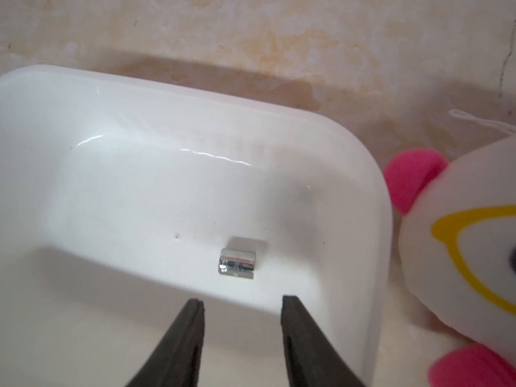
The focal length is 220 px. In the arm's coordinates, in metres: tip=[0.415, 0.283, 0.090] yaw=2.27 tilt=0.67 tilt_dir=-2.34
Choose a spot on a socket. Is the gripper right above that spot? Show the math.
Socket: at (238, 263)
Going straight down, the gripper lands at: (247, 284)
Offset right in the image ~ -0.006 m
Offset up in the image ~ 0.014 m
Image right, in the arm's axes = (cos(yaw), sin(yaw)) = (cos(2.27), sin(2.27)) = (-0.644, 0.765)
Image up, in the arm's axes = (-sin(yaw), cos(yaw)) = (-0.765, -0.644)
Move = offset right * image right + offset up * image up = -0.006 * (-0.644, 0.765) + 0.014 * (-0.765, -0.644) = (-0.007, -0.014) m
Target = tip + move = (0.415, 0.283) + (-0.007, -0.014) = (0.408, 0.269) m
Distance to move = sqrt((-0.007)**2 + (-0.014)**2) = 0.016 m
Lined up (within 0.02 m)? 0.016 < 0.02, so yes
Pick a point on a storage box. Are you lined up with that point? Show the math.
Storage box: at (28, 134)
Going straight down, the gripper lands at: (247, 284)
Offset right in the image ~ -0.160 m
Offset up in the image ~ 0.100 m
Image right, in the arm's axes = (cos(yaw), sin(yaw)) = (cos(2.27), sin(2.27)) = (-0.644, 0.765)
Image up, in the arm's axes = (-sin(yaw), cos(yaw)) = (-0.765, -0.644)
Move = offset right * image right + offset up * image up = -0.160 * (-0.644, 0.765) + 0.100 * (-0.765, -0.644) = (0.027, -0.187) m
Target = tip + move = (0.415, 0.283) + (0.027, -0.187) = (0.442, 0.096) m
Distance to move = sqrt(0.027**2 + (-0.187)**2) = 0.189 m
Lined up (within 0.02 m)? 0.189 >= 0.02, so no
